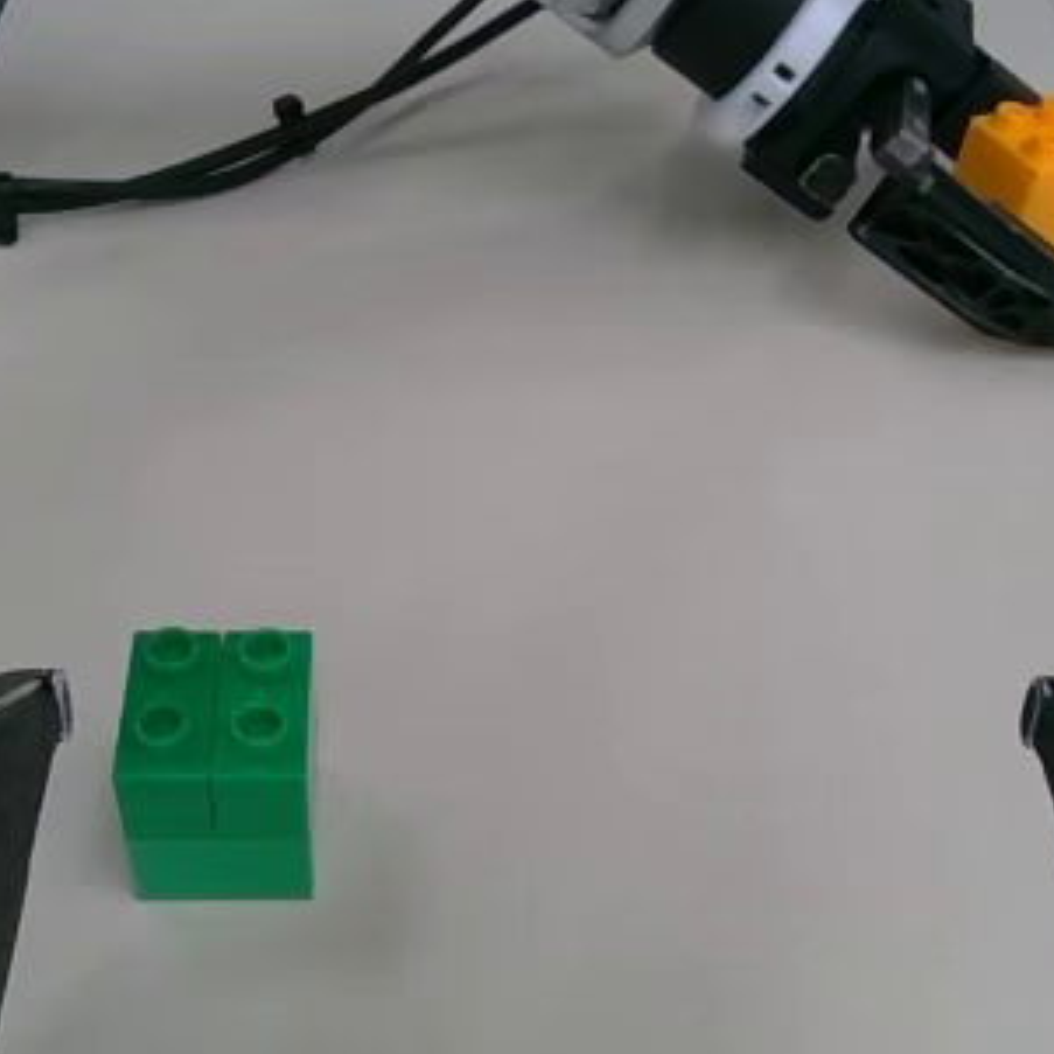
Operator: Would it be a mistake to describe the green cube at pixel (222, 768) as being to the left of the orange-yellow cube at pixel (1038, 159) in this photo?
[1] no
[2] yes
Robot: 1
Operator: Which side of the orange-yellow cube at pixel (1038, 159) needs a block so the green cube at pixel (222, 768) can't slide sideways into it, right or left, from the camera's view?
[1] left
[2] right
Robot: 1
